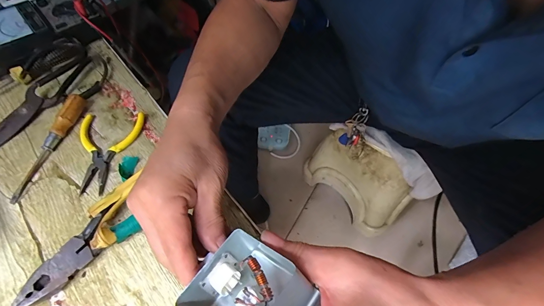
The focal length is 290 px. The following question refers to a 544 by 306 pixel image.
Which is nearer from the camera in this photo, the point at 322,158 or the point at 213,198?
the point at 213,198

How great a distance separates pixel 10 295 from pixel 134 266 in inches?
4.48

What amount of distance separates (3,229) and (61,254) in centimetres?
9.2

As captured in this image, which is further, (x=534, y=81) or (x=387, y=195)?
(x=387, y=195)

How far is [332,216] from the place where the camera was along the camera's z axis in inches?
32.26

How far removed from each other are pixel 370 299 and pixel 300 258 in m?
0.050

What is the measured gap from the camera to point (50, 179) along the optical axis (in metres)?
0.344

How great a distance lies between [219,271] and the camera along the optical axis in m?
0.223

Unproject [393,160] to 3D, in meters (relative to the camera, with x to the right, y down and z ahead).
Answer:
(0.260, 0.016, 0.610)

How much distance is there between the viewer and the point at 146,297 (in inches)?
10.78

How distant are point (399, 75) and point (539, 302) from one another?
8.95 inches

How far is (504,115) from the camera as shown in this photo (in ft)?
0.865

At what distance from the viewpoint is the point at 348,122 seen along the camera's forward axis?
0.554 metres

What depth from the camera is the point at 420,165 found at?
0.583 m

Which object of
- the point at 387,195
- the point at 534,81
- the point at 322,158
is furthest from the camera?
the point at 322,158

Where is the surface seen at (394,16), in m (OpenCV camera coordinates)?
(0.112, -0.124, 0.261)

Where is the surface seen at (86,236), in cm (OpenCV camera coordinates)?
(-18.8, 8.5, 29.0)

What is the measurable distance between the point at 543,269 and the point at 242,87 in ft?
1.027

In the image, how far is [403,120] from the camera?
1.238ft

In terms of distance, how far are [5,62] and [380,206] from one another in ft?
2.534

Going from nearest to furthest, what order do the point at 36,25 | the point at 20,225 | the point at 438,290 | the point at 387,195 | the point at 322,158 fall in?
the point at 438,290
the point at 20,225
the point at 36,25
the point at 387,195
the point at 322,158

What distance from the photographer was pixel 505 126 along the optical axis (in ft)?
0.895

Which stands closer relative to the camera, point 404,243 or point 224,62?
point 224,62
